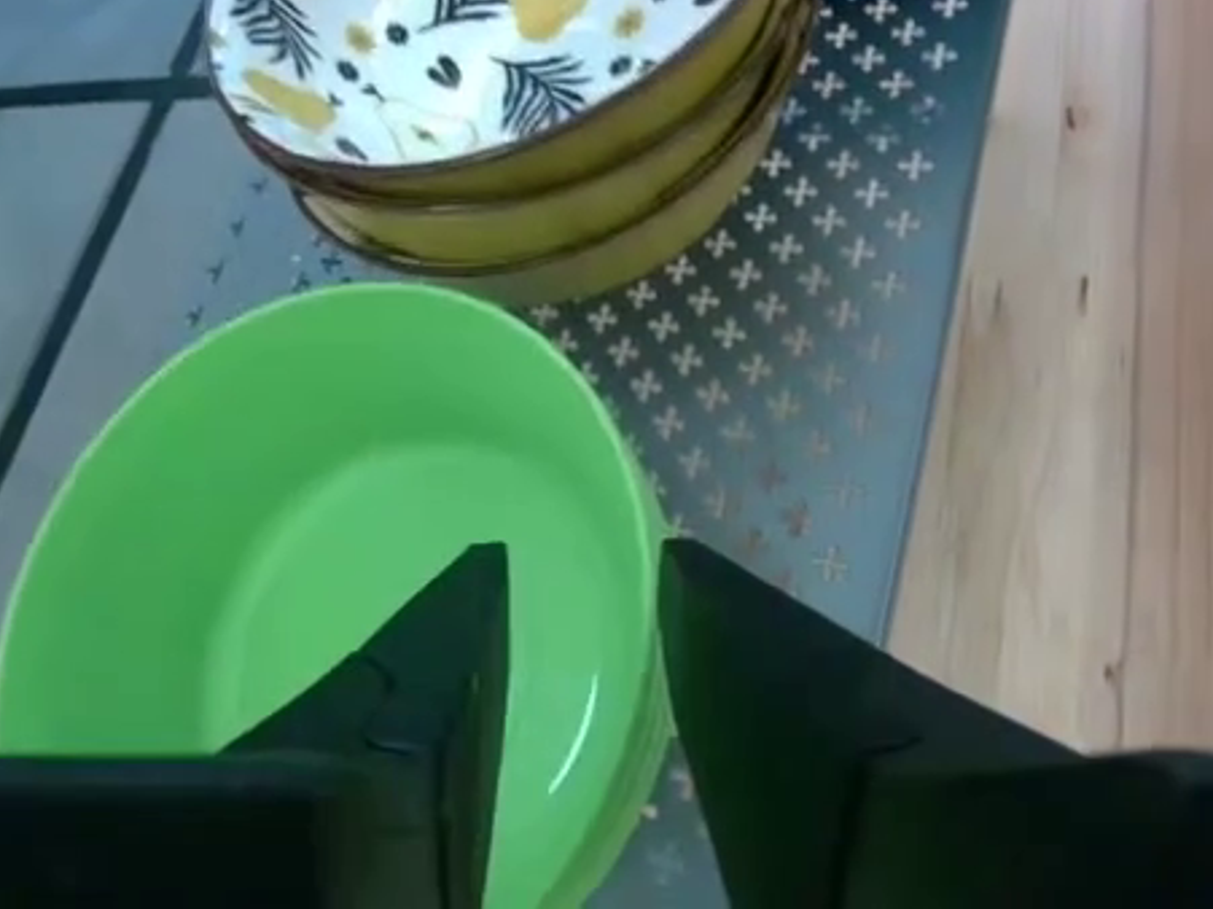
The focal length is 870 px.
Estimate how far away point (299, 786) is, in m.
0.035
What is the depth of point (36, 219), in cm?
197.7
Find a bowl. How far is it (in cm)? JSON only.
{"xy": [455, 71], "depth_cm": 21.2}
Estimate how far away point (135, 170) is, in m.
1.907
